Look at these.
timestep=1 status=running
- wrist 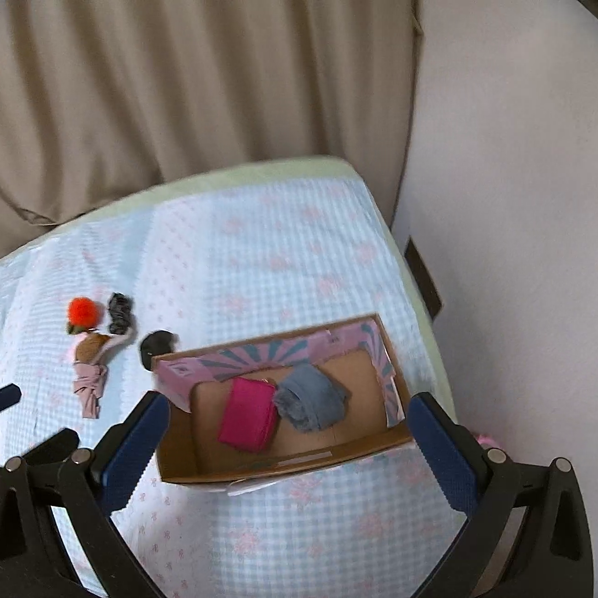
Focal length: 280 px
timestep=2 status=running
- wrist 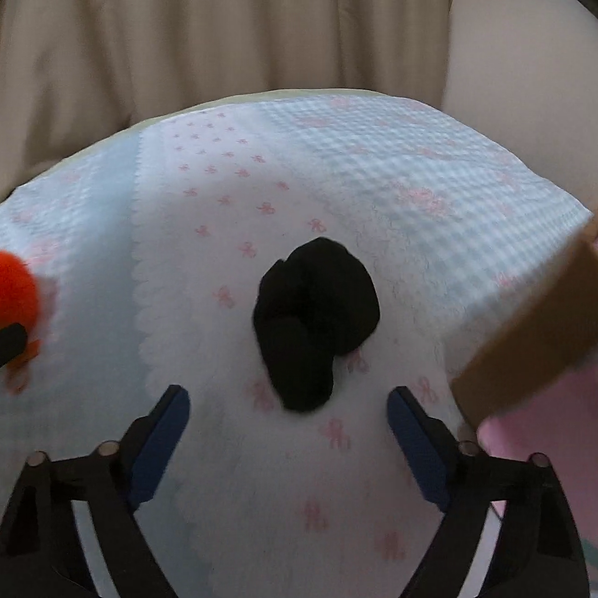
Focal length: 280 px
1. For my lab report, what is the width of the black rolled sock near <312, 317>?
47 millimetres
